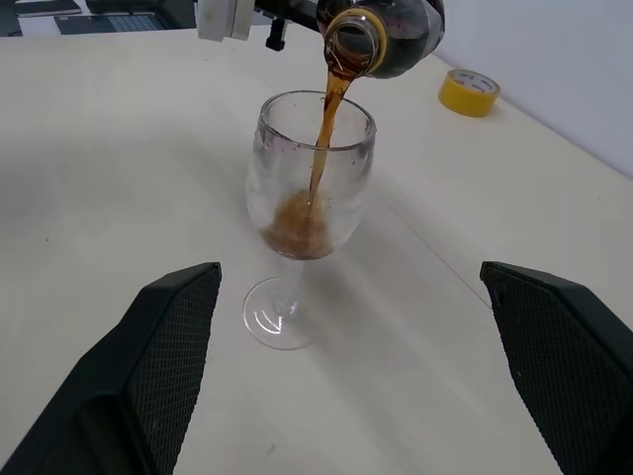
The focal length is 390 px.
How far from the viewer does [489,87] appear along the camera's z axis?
0.610 meters

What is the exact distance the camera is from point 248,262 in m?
0.348

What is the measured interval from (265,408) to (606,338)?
9.51 inches

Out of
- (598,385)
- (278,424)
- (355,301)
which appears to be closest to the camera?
(598,385)

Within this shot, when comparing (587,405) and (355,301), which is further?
(355,301)

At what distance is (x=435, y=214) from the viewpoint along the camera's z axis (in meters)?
0.441

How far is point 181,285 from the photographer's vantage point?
7.9 centimetres

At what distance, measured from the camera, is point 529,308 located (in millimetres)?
81

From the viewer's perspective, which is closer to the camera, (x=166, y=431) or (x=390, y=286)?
(x=166, y=431)

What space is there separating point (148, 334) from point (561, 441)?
77 millimetres

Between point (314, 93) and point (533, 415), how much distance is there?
16.8 centimetres

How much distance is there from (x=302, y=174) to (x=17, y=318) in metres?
0.248

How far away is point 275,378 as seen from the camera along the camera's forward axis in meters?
0.283

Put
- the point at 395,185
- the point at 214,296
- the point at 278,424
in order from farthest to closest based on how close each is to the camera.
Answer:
the point at 395,185, the point at 278,424, the point at 214,296

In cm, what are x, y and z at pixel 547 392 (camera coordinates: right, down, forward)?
(4.6, 3.0, 7.5)

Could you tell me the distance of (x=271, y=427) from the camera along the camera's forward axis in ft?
0.849

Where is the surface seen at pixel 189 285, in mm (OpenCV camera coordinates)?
(-26, 10, 82)

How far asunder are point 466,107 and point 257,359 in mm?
508

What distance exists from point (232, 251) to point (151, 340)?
0.294 m

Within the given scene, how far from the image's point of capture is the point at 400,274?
0.371 metres

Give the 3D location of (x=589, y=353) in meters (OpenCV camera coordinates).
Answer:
(0.046, 0.019, 0.064)

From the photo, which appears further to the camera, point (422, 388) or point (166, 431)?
point (422, 388)

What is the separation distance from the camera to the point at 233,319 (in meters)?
0.309
